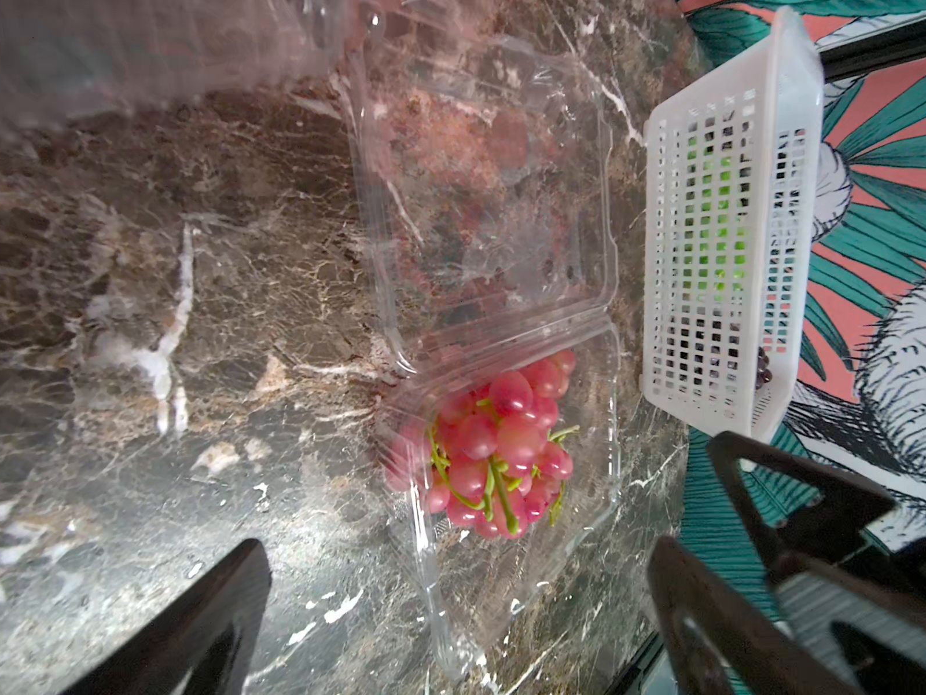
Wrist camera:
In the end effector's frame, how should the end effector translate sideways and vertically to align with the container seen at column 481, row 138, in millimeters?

right 17, up 82

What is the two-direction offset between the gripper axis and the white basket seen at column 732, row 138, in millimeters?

right 219, up 80

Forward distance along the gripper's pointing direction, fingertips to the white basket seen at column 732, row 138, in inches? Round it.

11

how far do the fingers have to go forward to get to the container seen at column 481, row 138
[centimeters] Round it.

20

